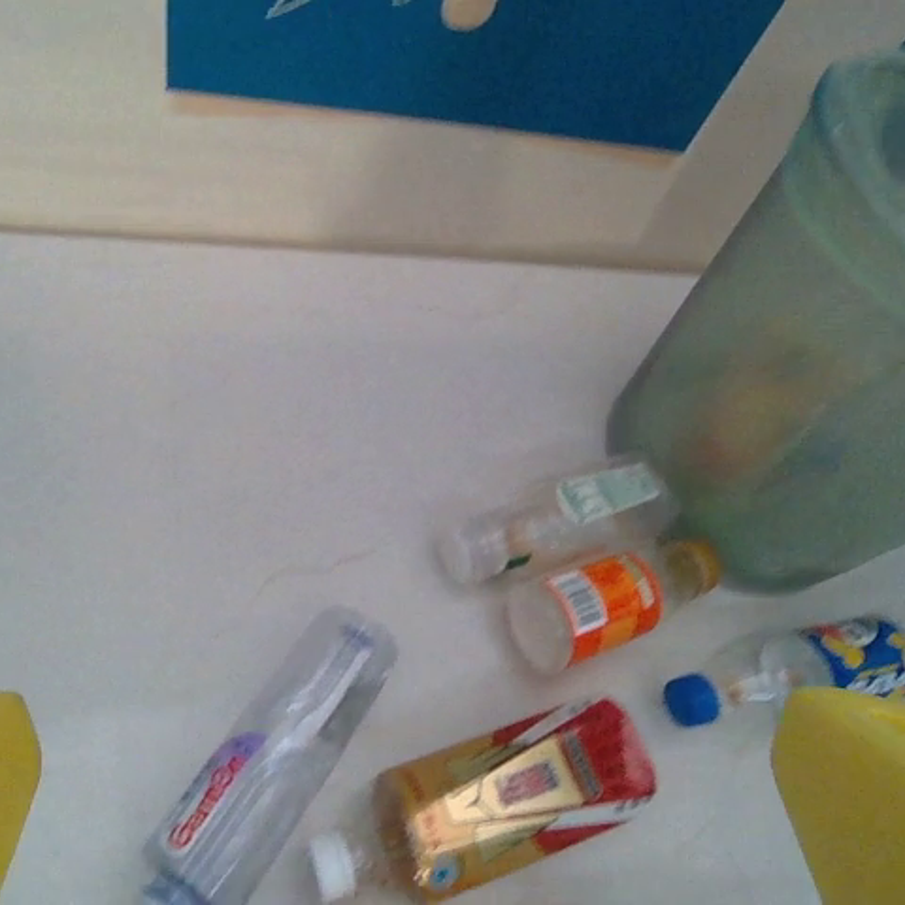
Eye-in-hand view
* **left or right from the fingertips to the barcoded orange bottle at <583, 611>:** Right
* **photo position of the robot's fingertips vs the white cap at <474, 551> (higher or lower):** Lower
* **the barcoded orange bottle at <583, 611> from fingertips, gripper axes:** Right 10.7 cm, down 20.0 cm, forward 28.1 cm
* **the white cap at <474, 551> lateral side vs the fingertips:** Right
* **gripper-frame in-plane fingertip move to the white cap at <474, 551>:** Right 4.6 cm, down 18.2 cm
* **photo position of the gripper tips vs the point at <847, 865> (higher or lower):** Higher
